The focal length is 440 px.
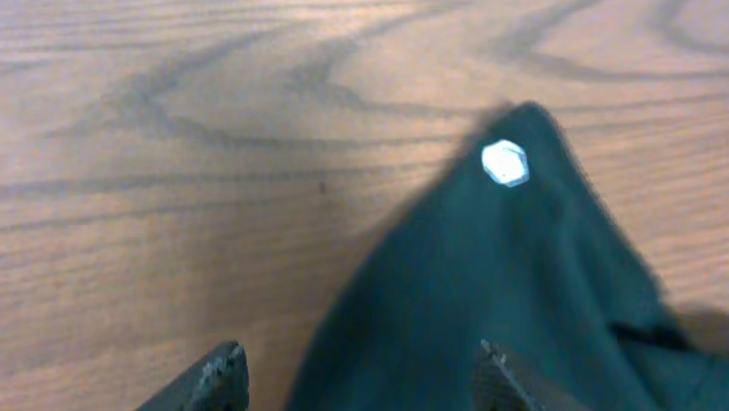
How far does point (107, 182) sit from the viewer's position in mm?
194

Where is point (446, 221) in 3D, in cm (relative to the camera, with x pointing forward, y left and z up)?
(19.7, -3.7, -0.7)

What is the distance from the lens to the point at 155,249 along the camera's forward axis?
0.603 feet

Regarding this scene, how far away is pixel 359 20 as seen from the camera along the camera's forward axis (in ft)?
0.784

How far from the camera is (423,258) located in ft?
0.625

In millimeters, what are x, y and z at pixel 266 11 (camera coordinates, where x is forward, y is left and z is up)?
(237, 53, 105)

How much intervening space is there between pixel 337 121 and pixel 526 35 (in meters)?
0.120

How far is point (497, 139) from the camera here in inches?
8.46

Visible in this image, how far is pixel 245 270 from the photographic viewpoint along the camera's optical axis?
0.183 meters

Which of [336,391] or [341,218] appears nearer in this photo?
[336,391]

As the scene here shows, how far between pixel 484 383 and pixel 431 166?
132 mm

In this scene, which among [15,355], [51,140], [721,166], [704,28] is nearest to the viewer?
[15,355]

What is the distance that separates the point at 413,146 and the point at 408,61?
0.051m

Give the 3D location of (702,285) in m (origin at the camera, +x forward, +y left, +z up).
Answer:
(0.196, -0.153, -0.036)

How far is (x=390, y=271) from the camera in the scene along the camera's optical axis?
0.187 m

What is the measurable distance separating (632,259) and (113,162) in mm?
240

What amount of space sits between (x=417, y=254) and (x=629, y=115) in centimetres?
14.0

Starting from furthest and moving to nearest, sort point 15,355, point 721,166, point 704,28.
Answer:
point 704,28, point 721,166, point 15,355

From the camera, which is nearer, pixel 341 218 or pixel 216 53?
pixel 341 218

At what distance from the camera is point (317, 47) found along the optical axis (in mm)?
230

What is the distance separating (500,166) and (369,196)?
0.212 feet

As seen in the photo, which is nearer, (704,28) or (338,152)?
(338,152)

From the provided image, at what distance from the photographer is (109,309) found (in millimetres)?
173
